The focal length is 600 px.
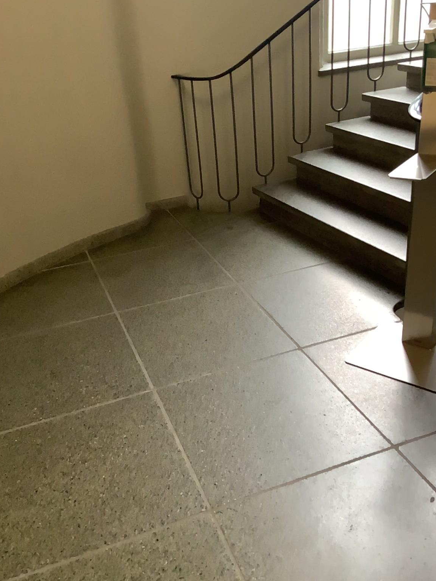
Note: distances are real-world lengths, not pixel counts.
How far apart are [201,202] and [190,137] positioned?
18.9 inches

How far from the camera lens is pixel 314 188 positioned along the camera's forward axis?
421 centimetres

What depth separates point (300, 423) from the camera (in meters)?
2.22

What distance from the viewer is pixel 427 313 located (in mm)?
2571

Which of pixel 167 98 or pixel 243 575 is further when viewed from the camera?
pixel 167 98

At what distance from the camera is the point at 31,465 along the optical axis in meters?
2.11

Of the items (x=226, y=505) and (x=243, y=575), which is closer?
(x=243, y=575)

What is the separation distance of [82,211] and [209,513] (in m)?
2.39

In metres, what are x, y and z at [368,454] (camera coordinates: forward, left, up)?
(2.05, -0.51, -0.56)

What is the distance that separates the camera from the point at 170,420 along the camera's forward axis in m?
2.29

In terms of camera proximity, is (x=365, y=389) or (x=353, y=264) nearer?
(x=365, y=389)

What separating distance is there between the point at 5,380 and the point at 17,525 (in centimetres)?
84

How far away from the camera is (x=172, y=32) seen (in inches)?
156

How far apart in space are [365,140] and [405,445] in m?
2.51

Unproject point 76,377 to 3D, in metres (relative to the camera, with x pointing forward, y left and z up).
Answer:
(2.58, 0.61, -0.38)

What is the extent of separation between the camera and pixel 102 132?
12.3 ft

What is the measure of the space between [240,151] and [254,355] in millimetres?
2158

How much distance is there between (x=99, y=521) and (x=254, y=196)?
9.97 feet

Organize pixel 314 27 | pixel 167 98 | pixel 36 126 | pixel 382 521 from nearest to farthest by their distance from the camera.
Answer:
pixel 382 521, pixel 36 126, pixel 167 98, pixel 314 27

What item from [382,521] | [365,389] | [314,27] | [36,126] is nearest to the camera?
[382,521]

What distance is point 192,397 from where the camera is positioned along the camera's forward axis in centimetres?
241

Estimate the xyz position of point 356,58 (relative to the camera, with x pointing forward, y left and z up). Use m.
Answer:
(4.39, -1.01, 1.70)

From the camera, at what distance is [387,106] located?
4181 mm
